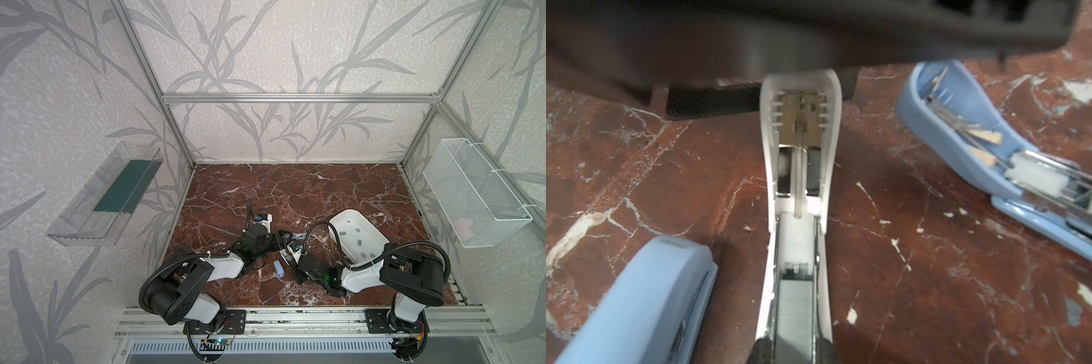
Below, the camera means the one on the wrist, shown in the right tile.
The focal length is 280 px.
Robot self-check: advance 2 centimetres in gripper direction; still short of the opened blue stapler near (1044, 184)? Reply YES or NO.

YES

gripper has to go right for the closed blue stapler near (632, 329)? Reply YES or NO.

NO

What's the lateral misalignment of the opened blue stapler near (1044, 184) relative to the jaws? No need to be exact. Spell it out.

Right ten centimetres

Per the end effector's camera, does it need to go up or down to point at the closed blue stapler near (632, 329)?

Up

